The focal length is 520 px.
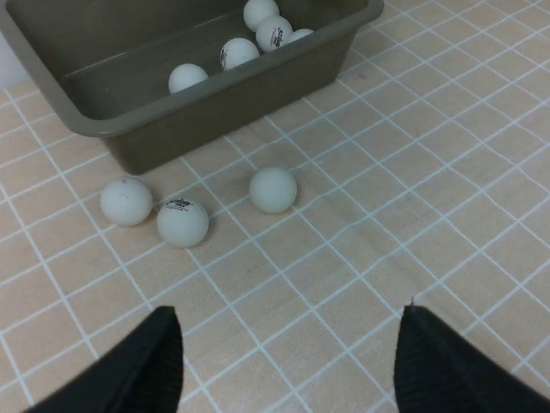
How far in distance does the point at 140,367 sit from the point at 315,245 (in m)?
0.343

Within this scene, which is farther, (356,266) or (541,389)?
(356,266)

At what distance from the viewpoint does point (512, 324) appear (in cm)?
38.4

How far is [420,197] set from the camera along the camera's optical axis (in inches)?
17.96

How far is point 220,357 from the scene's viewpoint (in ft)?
1.198

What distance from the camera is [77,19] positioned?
52.3cm

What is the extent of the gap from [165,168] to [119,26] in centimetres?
18.5

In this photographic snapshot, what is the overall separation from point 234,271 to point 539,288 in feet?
0.784

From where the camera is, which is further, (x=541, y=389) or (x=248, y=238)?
(x=248, y=238)

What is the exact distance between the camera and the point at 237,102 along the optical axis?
46.0 centimetres

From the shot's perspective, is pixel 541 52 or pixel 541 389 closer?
pixel 541 389

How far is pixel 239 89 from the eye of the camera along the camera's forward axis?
0.441 metres

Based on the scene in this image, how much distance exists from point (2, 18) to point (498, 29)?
0.530m

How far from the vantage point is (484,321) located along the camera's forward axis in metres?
0.385

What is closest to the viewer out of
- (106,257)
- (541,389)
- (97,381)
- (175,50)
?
(97,381)

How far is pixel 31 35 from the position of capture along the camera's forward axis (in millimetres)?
505

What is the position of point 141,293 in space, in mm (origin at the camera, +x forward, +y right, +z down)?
(396, -102, 67)

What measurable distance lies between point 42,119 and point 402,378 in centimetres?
49.3

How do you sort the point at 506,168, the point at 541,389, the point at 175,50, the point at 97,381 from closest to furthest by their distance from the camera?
the point at 97,381 → the point at 541,389 → the point at 506,168 → the point at 175,50

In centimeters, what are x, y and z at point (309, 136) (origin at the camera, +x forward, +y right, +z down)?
(50.3, 3.3, -6.8)

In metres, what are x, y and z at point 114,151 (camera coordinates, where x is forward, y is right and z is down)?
(0.424, -0.131, -0.045)

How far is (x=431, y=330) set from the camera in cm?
10.2

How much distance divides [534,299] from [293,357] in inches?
7.59
